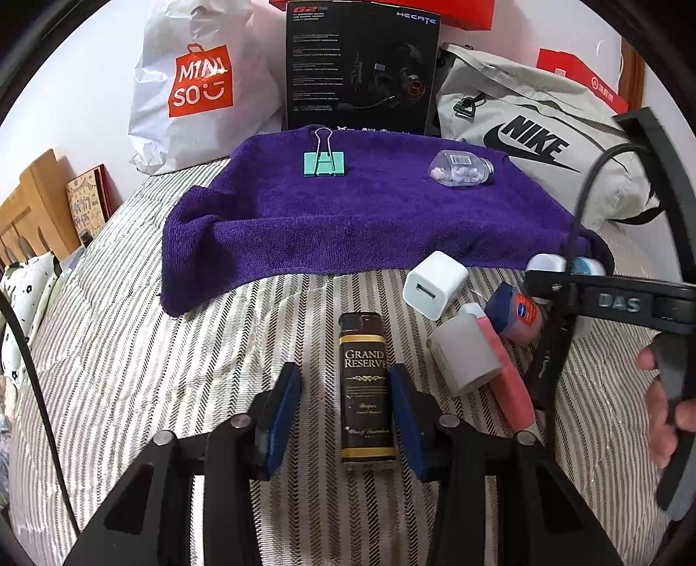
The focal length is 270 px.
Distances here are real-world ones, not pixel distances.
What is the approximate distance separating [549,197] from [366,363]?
10.68 inches

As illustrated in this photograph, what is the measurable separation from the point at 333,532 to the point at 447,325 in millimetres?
105

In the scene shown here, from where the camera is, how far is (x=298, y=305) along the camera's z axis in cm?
15.2

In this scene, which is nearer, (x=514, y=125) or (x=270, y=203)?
(x=270, y=203)

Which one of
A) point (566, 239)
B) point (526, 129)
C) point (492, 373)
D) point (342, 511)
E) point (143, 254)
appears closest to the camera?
point (342, 511)

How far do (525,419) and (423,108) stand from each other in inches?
15.64

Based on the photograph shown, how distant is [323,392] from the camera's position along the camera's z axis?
0.394 ft

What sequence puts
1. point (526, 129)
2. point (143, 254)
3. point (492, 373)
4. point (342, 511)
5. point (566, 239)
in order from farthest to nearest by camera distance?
point (526, 129)
point (143, 254)
point (566, 239)
point (492, 373)
point (342, 511)

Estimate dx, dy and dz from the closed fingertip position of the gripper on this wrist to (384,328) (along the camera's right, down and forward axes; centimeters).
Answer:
(2.2, -2.1, 1.4)

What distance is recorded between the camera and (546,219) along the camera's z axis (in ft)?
0.691

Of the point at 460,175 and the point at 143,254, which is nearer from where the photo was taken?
the point at 143,254

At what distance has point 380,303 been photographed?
15.5 cm

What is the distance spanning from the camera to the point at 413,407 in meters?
0.081

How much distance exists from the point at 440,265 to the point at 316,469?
0.120 m

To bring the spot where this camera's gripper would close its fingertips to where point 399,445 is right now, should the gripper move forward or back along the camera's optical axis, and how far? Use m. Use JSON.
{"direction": "back", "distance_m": 0.030}

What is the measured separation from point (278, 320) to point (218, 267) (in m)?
0.050

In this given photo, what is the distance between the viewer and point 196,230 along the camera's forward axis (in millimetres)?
129

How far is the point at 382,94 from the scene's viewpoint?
288 mm

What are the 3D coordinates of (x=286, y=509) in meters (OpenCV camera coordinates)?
(-0.024, 0.085, 0.083)

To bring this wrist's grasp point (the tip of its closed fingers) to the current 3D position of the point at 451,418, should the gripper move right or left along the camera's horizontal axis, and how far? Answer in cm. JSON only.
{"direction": "right", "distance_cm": 3.3}

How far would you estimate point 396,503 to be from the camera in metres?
0.086

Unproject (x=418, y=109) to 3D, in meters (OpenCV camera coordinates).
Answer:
(0.108, -0.280, 0.305)

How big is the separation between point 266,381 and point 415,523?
9.5cm

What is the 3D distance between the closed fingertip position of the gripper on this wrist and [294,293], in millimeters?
56

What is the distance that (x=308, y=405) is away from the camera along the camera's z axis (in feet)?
0.378

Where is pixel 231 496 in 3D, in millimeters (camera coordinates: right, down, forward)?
(-24, 42, 43)

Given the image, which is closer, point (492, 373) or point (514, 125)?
point (492, 373)
